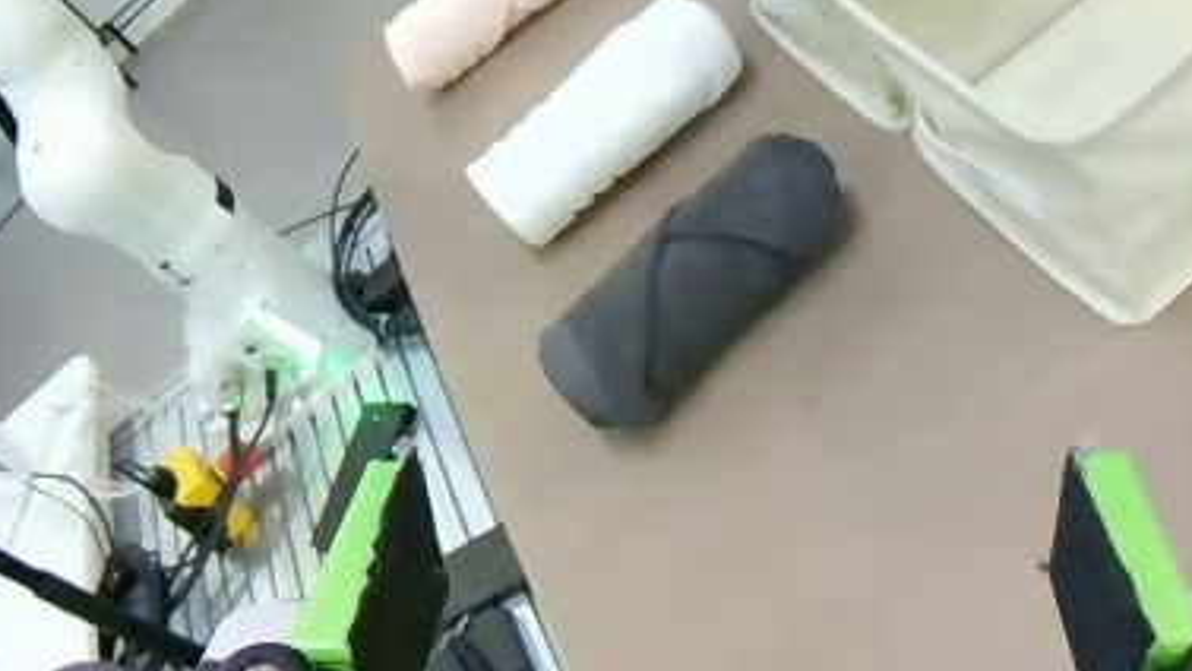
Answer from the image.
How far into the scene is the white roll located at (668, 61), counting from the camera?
80.0 cm
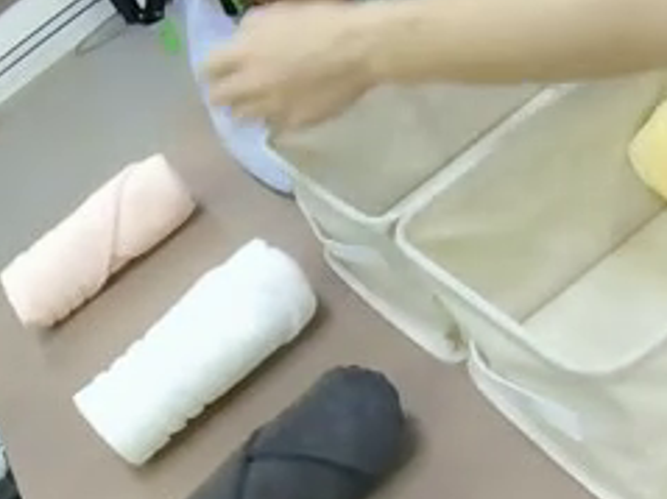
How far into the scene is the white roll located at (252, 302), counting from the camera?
80.0 cm
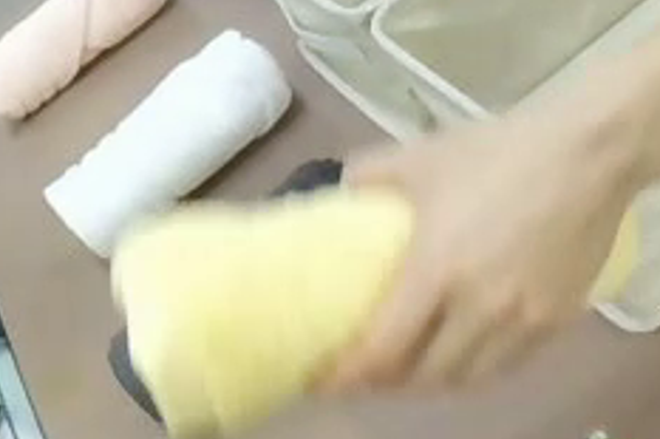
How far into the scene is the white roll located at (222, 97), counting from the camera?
79.9 cm
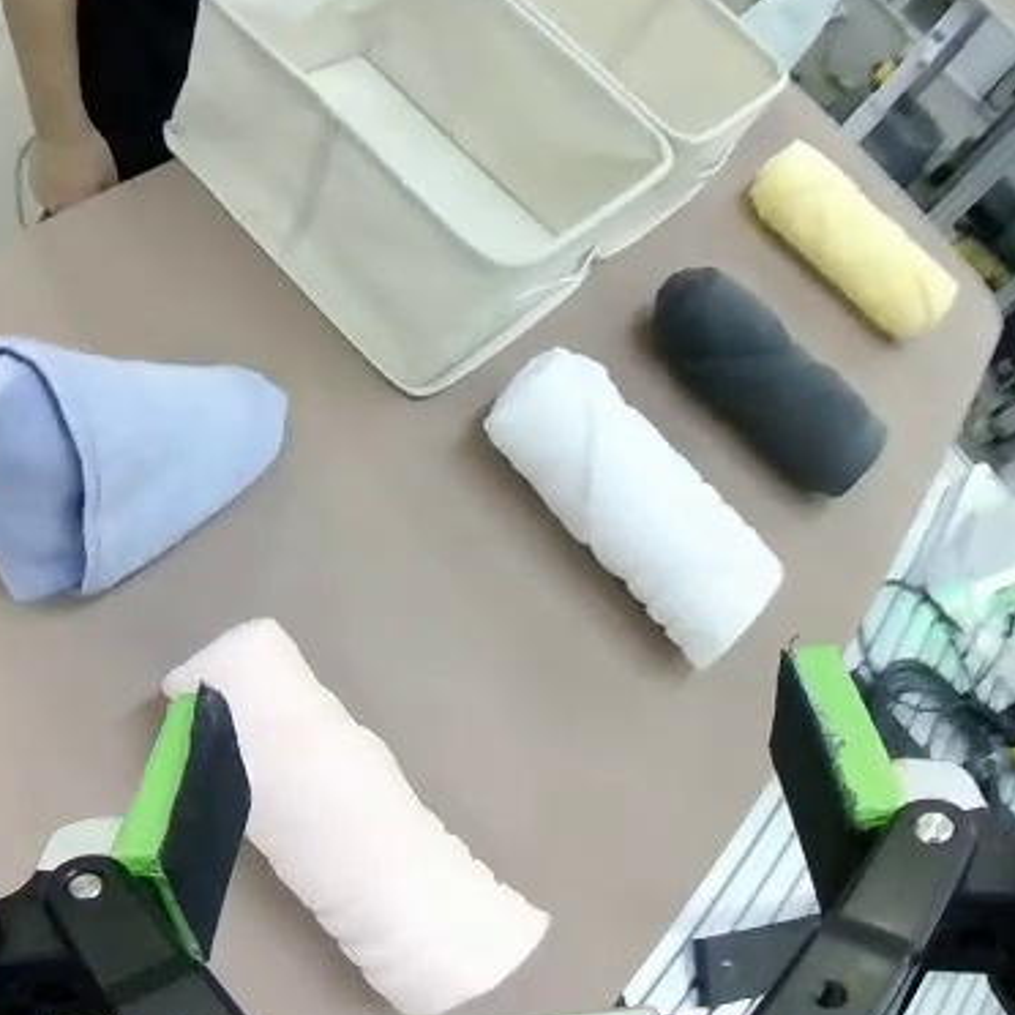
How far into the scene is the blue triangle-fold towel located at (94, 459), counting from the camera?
40.2 cm
